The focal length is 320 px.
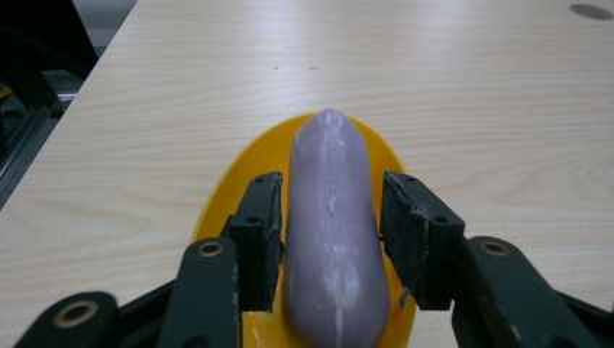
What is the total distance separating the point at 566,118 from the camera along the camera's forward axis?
25.3cm

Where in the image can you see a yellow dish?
(239, 180)

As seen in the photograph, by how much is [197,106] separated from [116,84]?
0.07 m

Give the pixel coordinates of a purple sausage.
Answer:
(333, 224)

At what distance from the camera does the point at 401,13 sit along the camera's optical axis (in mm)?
373

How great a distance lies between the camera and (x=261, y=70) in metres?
0.27

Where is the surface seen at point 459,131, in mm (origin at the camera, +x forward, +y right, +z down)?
(234, 114, -32)

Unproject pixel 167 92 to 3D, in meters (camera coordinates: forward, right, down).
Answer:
(0.245, -0.109, -0.064)

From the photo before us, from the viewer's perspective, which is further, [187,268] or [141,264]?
[141,264]

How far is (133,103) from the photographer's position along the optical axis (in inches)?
9.18

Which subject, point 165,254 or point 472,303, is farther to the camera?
point 165,254

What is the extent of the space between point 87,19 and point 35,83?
91.9 centimetres

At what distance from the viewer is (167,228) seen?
16.7 cm

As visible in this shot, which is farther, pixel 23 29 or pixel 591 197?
pixel 23 29

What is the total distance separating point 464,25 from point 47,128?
1393 millimetres

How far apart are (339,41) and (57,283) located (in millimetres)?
295

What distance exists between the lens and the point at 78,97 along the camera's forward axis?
0.23 meters

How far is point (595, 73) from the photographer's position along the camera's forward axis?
30.4 centimetres

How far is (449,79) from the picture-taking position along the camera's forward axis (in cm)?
28.1
